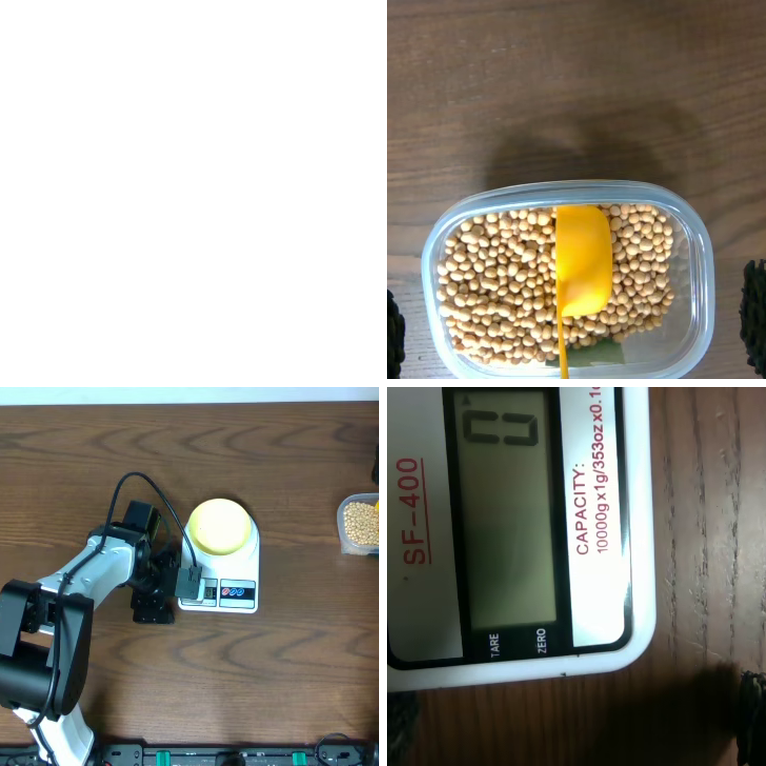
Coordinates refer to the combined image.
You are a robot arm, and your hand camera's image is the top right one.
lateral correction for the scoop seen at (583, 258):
right by 0.5 inches
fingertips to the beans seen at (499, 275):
4.4 inches
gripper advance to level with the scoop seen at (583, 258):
3.5 inches
